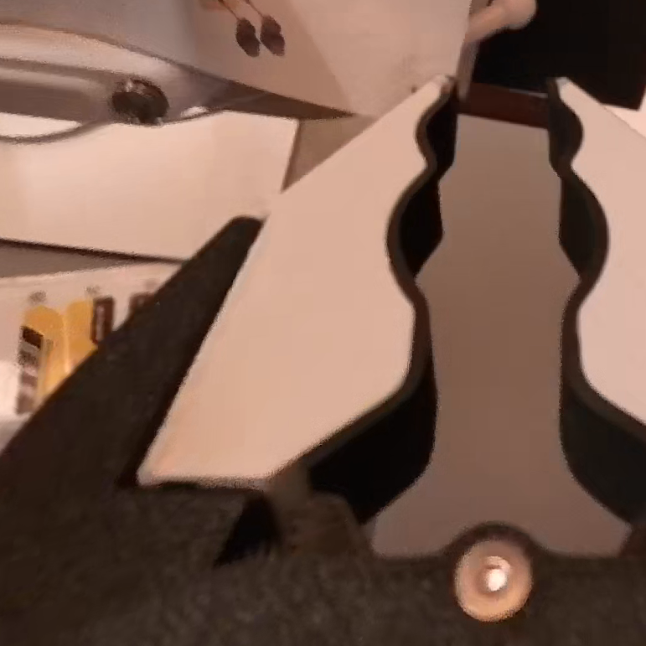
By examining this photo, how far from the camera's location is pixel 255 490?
7.2 centimetres

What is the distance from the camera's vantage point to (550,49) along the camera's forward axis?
0.487 feet

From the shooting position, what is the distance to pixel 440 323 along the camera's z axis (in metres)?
0.295

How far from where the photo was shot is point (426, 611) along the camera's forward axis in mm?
57
